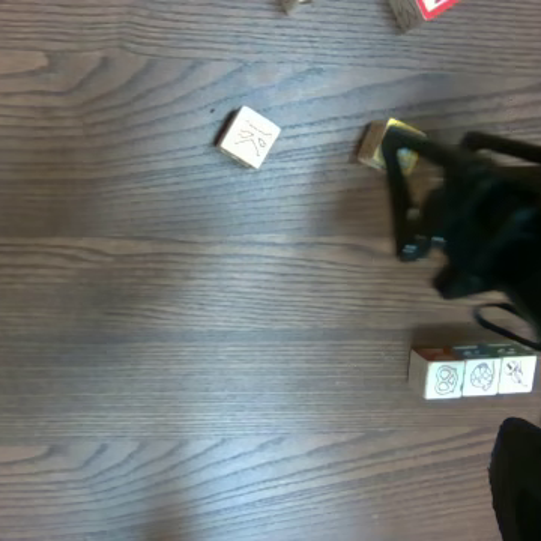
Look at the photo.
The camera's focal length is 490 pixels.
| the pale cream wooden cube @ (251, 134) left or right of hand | right |
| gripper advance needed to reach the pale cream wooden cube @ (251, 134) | 9.9 inches |
